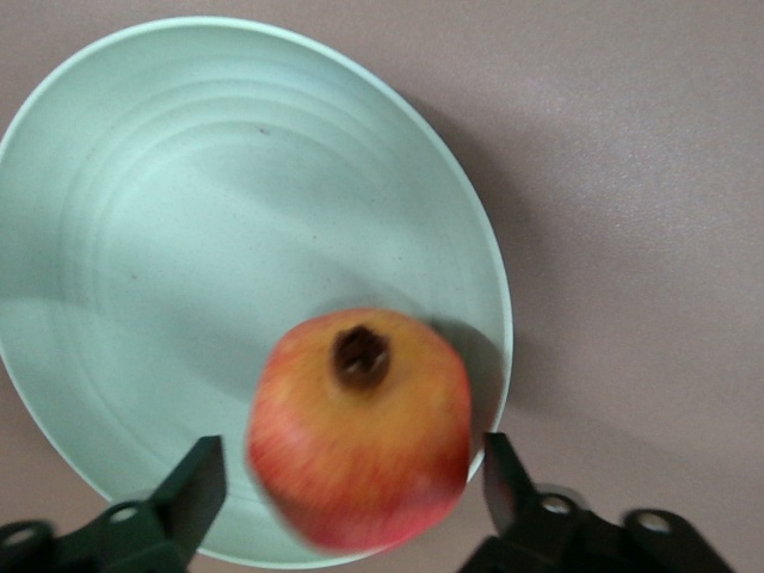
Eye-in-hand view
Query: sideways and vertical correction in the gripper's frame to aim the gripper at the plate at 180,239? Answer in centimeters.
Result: 7.7 centimeters to the left, then 7.6 centimeters up
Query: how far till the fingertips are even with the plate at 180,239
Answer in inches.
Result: About 1.8 inches
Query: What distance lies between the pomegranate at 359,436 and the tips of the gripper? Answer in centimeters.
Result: About 3.5 centimeters
